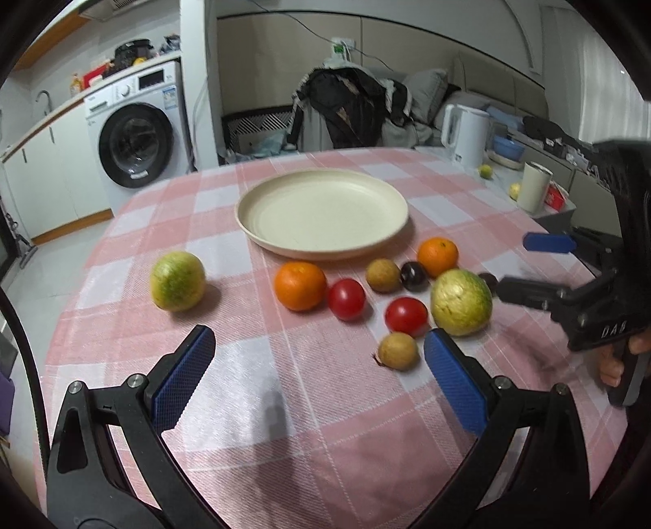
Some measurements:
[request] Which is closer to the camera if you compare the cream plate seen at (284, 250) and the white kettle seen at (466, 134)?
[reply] the cream plate
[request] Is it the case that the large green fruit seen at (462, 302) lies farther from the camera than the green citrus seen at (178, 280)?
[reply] no
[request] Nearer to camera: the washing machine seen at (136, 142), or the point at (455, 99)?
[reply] the washing machine seen at (136, 142)
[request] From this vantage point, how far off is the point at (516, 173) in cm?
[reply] 85.7 cm
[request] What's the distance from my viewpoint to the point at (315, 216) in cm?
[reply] 29.6 cm
